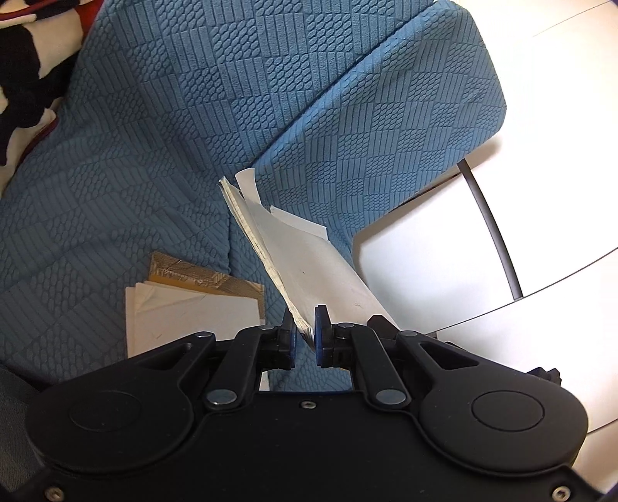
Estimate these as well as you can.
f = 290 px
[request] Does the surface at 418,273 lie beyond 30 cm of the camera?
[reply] Yes
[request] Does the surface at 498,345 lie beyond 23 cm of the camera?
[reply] Yes
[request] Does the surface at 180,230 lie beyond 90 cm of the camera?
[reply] No
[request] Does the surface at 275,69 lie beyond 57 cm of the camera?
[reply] No
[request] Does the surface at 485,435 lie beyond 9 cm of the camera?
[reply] No
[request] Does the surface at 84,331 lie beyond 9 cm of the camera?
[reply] Yes
